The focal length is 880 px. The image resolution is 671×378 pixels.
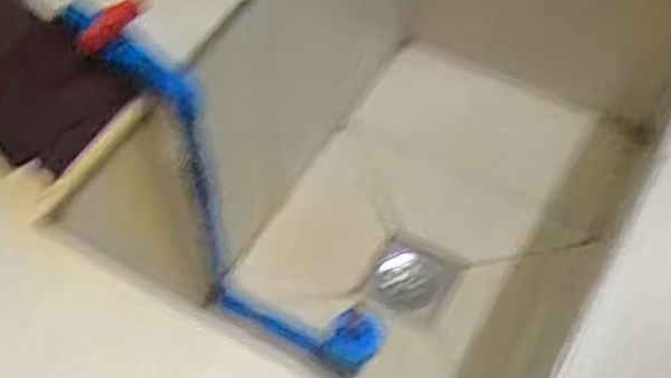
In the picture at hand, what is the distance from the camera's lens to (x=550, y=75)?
1458 millimetres

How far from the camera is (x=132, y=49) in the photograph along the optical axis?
2.500 ft

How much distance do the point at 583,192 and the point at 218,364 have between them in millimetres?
714

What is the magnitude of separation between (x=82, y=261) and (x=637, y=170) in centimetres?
78.5

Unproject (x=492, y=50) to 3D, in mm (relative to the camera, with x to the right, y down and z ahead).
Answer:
(250, -221, 1431)

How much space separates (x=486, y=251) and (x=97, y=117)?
2.224 ft

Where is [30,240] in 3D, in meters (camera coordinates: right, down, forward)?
(-0.231, 0.039, 0.656)

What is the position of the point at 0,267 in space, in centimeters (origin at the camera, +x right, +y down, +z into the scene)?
(-25.1, 5.9, 64.7)

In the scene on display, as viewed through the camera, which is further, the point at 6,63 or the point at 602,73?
the point at 602,73

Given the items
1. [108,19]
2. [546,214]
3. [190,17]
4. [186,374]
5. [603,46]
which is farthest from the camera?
[603,46]

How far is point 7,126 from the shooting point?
823mm

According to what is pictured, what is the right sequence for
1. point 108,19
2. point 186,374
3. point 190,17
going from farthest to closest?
point 190,17
point 108,19
point 186,374

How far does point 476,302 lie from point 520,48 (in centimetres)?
44.5

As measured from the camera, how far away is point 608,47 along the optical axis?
4.546ft

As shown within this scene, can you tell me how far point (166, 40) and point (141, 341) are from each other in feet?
1.505

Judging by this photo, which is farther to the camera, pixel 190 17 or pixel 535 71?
pixel 535 71

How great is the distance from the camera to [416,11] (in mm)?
1382

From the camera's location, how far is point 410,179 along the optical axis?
1295 mm

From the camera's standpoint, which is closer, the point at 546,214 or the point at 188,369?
the point at 188,369

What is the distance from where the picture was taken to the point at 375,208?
4.229 feet

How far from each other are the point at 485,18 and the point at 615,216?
371mm

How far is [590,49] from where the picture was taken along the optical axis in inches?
55.38

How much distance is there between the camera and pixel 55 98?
0.815 m
